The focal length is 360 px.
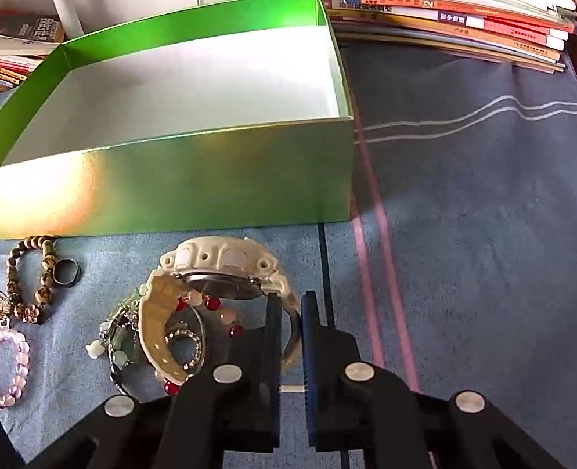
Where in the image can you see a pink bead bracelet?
(4, 368)

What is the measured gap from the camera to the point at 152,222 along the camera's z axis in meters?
0.202

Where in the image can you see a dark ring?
(67, 271)

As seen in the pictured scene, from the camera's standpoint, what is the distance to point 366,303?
173 millimetres

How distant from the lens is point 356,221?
200mm

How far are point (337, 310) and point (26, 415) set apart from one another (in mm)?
191

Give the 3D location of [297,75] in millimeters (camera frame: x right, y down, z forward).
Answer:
(8, -141, 297)

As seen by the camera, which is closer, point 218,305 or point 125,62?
point 218,305

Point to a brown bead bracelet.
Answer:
(31, 277)

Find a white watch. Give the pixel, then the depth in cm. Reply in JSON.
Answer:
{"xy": [218, 271], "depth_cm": 12.4}

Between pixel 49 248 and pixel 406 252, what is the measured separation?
0.231 m

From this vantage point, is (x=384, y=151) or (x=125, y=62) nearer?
(x=384, y=151)

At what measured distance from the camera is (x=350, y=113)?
0.487 ft

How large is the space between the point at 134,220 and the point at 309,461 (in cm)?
16.2

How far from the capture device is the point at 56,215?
0.195 m

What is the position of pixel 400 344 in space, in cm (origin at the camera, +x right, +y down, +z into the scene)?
(5.3, 5.3, 16.0)

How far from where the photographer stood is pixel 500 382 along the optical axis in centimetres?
13.9

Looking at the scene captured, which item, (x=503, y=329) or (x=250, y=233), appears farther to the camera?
(x=250, y=233)

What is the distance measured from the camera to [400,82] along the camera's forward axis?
10.78 inches

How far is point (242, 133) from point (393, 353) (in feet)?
0.402

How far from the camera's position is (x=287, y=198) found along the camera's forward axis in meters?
0.186

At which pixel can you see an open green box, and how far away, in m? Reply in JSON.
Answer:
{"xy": [158, 184], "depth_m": 0.176}
